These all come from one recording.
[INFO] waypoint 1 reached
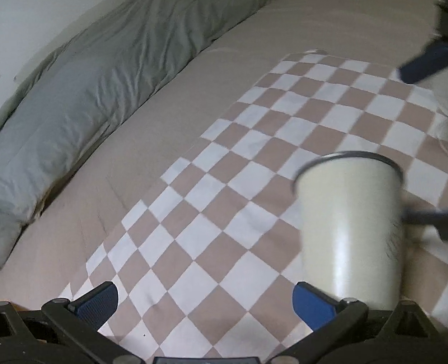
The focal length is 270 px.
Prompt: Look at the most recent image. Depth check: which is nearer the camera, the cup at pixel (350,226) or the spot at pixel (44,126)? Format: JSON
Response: {"value": "cup at pixel (350,226)"}

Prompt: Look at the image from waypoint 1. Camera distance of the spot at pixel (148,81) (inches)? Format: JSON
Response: {"value_in": 32.6}

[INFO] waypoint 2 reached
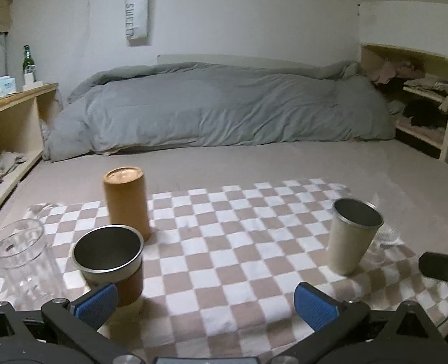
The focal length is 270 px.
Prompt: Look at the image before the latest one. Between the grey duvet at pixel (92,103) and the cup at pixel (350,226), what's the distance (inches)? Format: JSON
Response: {"value_in": 33.5}

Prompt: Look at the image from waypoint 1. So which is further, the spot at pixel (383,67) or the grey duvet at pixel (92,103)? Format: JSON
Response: {"value": "grey duvet at pixel (92,103)"}

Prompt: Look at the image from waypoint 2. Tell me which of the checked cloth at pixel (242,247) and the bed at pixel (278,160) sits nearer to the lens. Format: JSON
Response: {"value": "checked cloth"}

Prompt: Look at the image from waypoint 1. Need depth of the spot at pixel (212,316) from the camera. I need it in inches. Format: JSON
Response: {"value_in": 7.7}

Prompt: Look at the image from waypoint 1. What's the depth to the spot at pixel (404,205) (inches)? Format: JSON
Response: {"value_in": 7.0}

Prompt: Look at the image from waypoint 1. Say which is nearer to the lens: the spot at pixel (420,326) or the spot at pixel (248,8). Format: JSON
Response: {"value": "spot at pixel (420,326)"}

